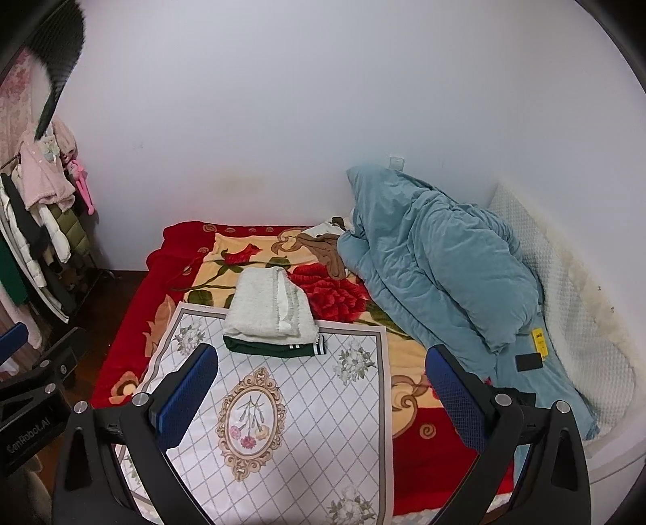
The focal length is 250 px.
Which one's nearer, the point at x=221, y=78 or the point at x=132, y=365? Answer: point at x=132, y=365
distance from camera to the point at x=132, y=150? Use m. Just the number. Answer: 0.940
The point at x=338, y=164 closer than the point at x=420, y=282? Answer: no
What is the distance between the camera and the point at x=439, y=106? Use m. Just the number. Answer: 0.897
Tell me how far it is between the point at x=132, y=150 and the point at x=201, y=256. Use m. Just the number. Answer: 0.790
